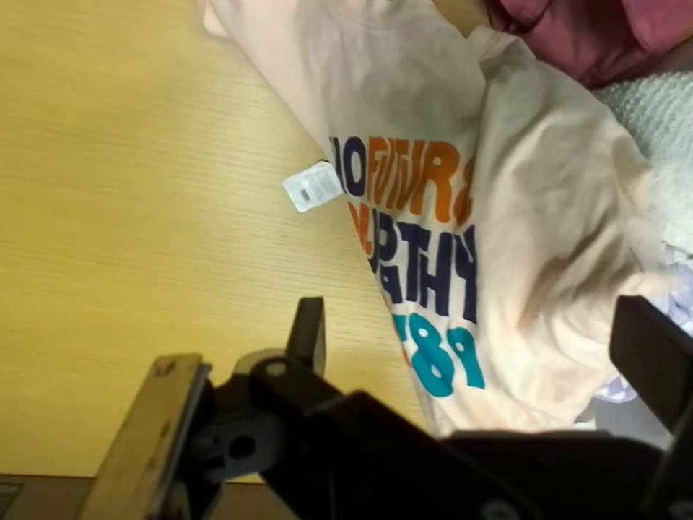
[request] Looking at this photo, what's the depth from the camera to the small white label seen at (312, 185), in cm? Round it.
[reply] About 44 centimeters.
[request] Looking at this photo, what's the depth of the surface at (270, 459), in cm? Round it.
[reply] About 11 centimeters.
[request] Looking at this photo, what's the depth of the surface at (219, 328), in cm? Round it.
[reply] About 51 centimeters.
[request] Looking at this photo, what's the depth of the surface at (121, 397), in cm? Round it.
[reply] About 55 centimeters.
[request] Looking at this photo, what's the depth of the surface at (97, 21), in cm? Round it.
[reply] About 39 centimeters.
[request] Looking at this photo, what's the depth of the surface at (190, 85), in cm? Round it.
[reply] About 41 centimeters.
